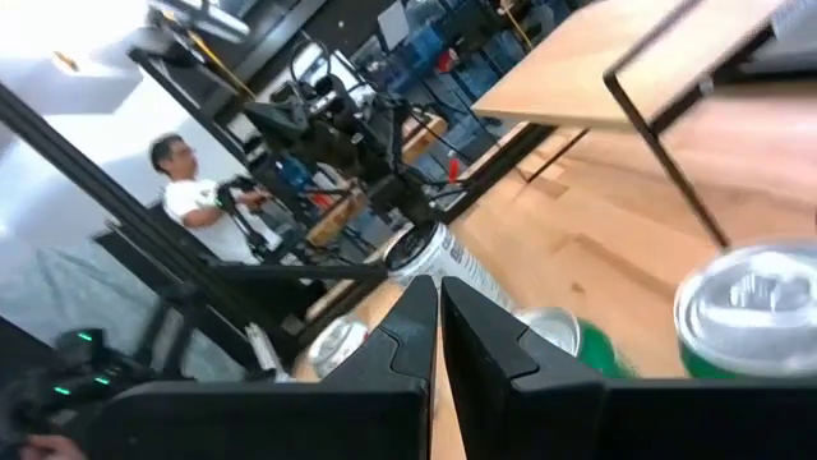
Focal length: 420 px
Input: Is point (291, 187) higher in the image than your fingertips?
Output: Yes.
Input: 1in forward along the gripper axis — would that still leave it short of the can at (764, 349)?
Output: No.
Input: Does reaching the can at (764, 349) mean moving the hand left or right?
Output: Right.
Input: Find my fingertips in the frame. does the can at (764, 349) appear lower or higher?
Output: Lower.
